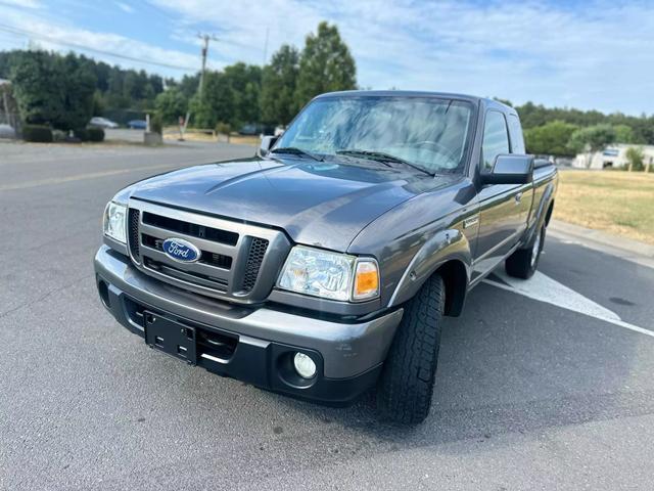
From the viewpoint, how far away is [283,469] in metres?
2.20

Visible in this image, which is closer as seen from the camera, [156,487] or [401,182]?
[156,487]

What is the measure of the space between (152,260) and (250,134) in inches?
2360

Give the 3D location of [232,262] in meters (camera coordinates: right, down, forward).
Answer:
(-0.41, 0.07, 2.09)

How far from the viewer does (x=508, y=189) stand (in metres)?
3.75

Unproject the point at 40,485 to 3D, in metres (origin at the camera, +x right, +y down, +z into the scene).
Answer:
(-1.19, 0.99, 2.00)

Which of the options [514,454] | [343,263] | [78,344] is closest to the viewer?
[343,263]

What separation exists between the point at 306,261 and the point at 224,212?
45 cm

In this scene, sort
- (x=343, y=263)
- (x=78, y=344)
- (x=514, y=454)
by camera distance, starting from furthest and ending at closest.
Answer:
(x=78, y=344)
(x=514, y=454)
(x=343, y=263)

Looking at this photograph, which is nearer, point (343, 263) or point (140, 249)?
point (343, 263)

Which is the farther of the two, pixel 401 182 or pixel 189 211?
pixel 401 182

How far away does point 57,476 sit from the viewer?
6.73 feet

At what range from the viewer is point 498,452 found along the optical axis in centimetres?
242

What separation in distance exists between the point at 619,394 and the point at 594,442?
0.70 m

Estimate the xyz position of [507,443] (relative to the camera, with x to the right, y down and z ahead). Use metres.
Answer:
(0.93, 1.02, 2.49)

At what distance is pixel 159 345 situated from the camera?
2.35 metres

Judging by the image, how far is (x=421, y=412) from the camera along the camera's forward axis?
2.41m

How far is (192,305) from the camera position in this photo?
221 centimetres

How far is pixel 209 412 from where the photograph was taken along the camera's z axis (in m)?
2.56

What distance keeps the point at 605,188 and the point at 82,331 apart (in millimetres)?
20058

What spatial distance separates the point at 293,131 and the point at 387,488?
2737 millimetres

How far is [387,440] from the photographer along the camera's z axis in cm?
246

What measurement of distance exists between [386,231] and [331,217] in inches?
9.9
